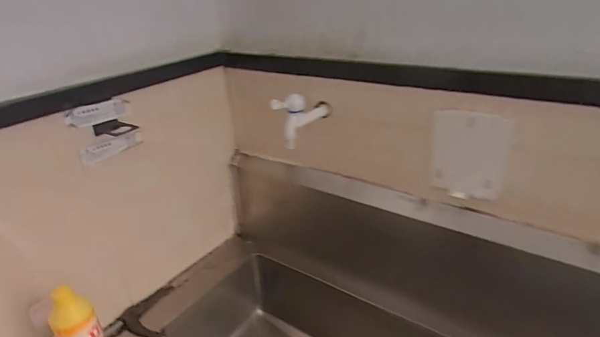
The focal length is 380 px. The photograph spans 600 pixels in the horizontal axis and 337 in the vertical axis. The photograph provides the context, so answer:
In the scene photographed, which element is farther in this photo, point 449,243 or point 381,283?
point 381,283

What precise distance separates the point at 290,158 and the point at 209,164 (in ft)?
0.696

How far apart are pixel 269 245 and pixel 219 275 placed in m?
0.148

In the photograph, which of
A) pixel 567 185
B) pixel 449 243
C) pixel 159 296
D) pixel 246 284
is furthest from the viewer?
pixel 246 284

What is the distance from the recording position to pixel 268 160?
3.095 ft

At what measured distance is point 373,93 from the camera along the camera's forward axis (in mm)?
697

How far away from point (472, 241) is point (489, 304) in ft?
0.429

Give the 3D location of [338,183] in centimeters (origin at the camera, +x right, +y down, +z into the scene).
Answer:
(8.4, 3.3, 84.4)

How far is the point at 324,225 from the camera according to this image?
2.867 ft

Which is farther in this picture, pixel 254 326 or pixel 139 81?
pixel 254 326

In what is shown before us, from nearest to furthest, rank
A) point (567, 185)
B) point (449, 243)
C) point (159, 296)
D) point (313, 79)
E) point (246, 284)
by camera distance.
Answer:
point (567, 185)
point (449, 243)
point (313, 79)
point (159, 296)
point (246, 284)

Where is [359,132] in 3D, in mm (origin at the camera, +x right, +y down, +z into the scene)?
(115, -71, 745)

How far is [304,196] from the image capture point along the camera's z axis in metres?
0.894

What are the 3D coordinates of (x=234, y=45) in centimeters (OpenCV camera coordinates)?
(-14.1, -26.2, 82.0)

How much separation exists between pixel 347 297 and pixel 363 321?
0.211 feet

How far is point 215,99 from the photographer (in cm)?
88.0

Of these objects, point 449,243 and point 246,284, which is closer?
point 449,243

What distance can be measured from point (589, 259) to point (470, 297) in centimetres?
20.4

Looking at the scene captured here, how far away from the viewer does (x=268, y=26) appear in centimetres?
66.4

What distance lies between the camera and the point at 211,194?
982mm

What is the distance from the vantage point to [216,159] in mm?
965

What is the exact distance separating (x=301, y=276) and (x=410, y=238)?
34.0cm

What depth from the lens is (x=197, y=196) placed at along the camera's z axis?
0.969 m
